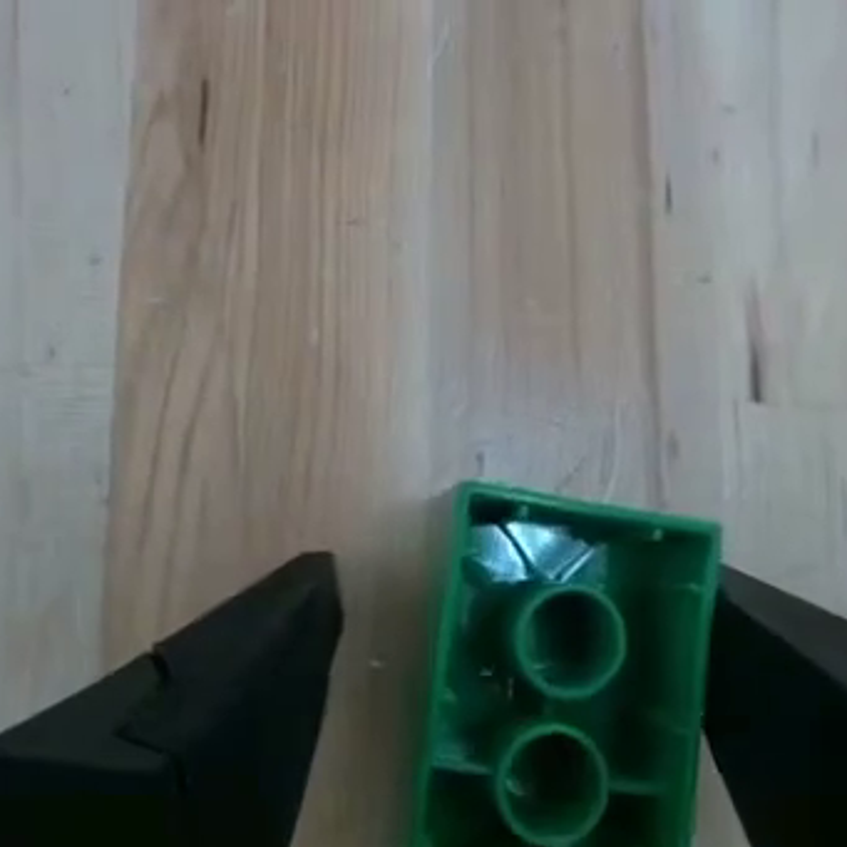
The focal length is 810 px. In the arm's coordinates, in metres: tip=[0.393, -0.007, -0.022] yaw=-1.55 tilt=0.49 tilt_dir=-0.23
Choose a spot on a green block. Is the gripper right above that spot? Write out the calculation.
Green block: at (557, 771)
Where the gripper would land: (510, 587)
Offset right in the picture ≈ 0.001 m
Offset up in the picture ≈ -0.019 m
Picture right, in the arm's axes = (cos(yaw), sin(yaw)) = (cos(-1.55), sin(-1.55)) = (0.021, -1.000)
Picture up, in the arm's axes = (-sin(yaw), cos(yaw)) = (1.000, 0.021)
Move = offset right × picture right + offset up × picture up = 0.001 × (0.021, -1.000) + (-0.019) × (1.000, 0.021) = (-0.019, -0.001) m
New position = tip + move = (0.393, -0.007) + (-0.019, -0.001) = (0.374, -0.008) m
Distance to move = √((-0.019)² + (-0.001)²) = 0.019 m
Lined up (within 0.02 m)? 0.019 < 0.02, so yes
